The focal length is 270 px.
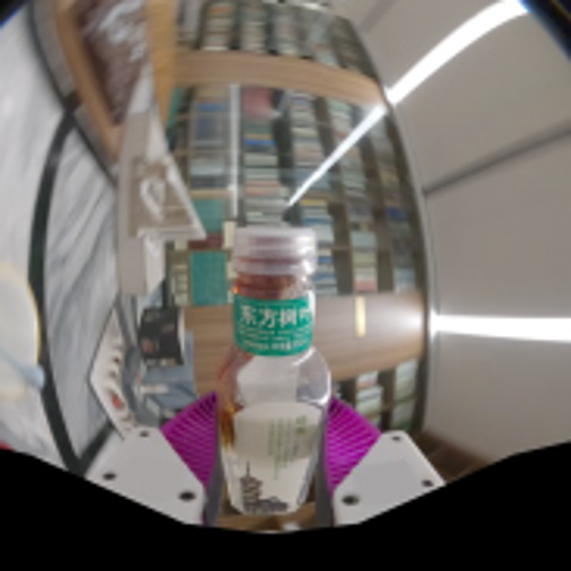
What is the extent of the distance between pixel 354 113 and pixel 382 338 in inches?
101.01

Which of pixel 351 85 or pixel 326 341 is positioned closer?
pixel 326 341

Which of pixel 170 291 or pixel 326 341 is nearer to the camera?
pixel 170 291

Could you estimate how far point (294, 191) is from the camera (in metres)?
2.401

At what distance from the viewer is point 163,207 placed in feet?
2.399

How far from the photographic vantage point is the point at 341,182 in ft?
8.382

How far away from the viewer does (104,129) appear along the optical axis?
42.2 centimetres

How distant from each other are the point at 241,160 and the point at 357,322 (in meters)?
1.834

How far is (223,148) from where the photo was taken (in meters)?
2.251

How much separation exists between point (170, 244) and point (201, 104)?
4.966 feet

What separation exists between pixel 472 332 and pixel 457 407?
85.4 cm

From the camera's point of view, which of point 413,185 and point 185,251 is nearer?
point 185,251

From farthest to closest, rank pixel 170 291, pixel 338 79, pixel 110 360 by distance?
pixel 338 79
pixel 170 291
pixel 110 360

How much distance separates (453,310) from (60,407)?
313.5 centimetres

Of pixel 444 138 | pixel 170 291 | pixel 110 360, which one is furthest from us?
pixel 444 138

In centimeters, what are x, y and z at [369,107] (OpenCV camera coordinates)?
(109.9, -224.9, 279.8)

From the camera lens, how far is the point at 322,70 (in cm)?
266.7

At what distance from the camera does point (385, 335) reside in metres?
2.565

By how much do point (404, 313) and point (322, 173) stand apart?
164.6 centimetres

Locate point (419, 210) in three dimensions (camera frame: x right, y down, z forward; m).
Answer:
(1.545, -0.853, 2.777)

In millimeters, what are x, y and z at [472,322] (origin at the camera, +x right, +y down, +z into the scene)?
(1901, 373, 2257)

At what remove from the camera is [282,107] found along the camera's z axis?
2455 millimetres

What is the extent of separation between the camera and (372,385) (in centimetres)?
249.8
